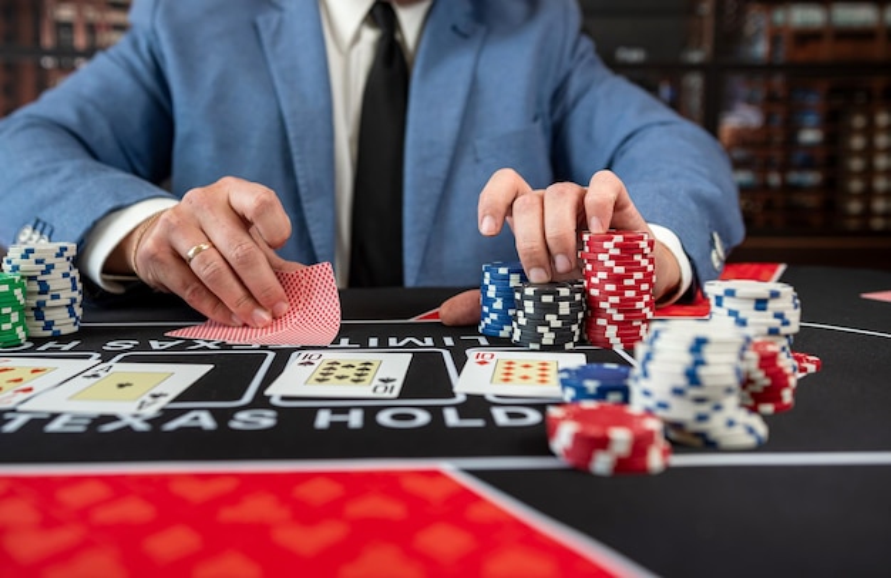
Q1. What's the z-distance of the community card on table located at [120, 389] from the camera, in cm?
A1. 50.3 centimetres

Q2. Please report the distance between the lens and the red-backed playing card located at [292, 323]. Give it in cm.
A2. 62.2 centimetres

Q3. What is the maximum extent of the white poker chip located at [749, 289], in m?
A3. 0.039 metres

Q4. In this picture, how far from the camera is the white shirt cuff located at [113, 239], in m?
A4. 0.717 metres

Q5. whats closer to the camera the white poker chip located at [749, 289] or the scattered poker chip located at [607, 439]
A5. The scattered poker chip

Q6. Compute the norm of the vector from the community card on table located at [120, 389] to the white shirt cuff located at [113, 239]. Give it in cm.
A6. 23.3 centimetres

